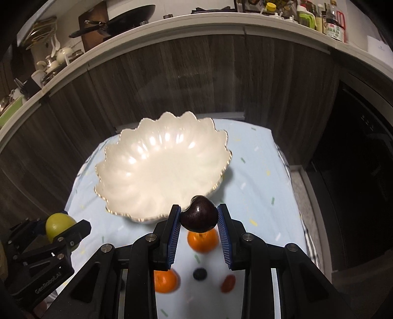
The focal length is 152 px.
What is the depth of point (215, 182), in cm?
24.2
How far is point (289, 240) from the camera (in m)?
0.195
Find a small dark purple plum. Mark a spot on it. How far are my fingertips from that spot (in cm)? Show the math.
Where the fingertips would meet: at (199, 211), depth ≈ 12.9 cm
Small dark purple plum: at (199, 217), depth ≈ 10.3 cm
Ahead = object depth - fingertip depth = 10.3 - 12.9 = -2.6 cm
Right of the fingertips ≈ 0.0 cm
Down from the fingertips ≈ -0.3 cm
Straight-line distance = √(ahead² + right² + down²) = √((-2.6)² + 0.0² + (-0.3)²) = 2.6 cm
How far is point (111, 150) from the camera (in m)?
0.319
